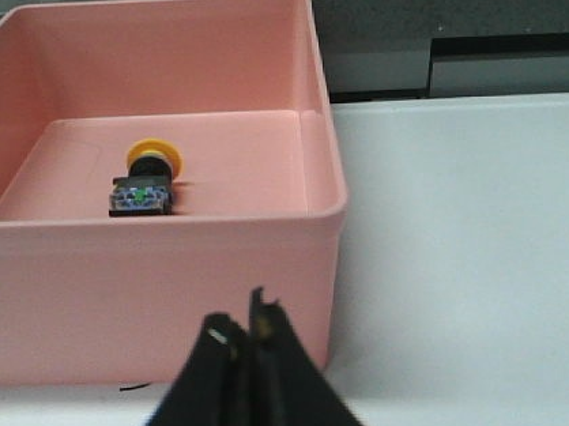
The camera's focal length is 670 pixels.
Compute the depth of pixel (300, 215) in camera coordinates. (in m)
about 0.269 meters
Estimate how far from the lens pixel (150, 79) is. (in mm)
about 557 millimeters
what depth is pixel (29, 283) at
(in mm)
about 286 millimeters
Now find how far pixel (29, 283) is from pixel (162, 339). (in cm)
about 6.5 centimeters
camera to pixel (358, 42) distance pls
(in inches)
about 22.5 inches
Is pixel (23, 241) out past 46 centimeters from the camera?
no
